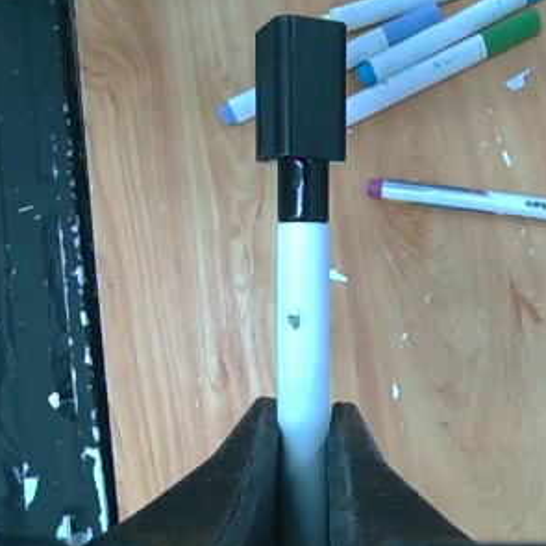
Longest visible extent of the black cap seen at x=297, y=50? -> 2.2 centimeters
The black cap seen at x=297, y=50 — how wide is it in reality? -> 1.5 centimeters
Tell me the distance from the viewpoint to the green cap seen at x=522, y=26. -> 35.4 centimeters
